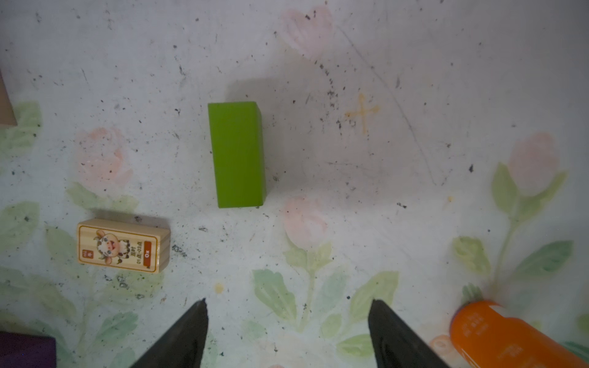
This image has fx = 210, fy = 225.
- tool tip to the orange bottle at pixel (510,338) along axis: 2.4 centimetres
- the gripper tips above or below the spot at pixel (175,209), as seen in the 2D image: Below
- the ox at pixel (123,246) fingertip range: 13.3 centimetres
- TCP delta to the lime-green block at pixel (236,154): Left by 3.0 centimetres, up by 5.1 centimetres, forward by 6.4 centimetres
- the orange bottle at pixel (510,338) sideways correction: Right by 15.8 centimetres
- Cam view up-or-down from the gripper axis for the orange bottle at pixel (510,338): Down
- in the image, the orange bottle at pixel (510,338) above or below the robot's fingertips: Below
